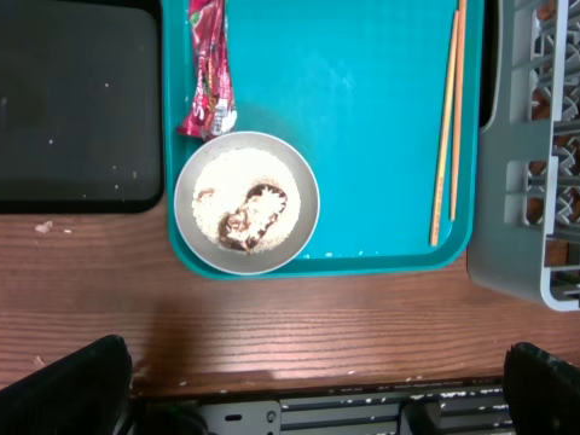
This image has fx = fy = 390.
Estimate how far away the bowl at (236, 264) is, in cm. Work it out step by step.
Real size ≈ 12.4 cm
Edges: (174, 203), (319, 203)
Size in pixels = 319 − 174 = 145 px
Distance from the camera = focal length × real size / size in pixels = 390 × 12.4 / 145 = 33.4 cm
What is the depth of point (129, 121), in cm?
34.2
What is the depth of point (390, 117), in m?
0.395
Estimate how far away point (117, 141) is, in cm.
34.1
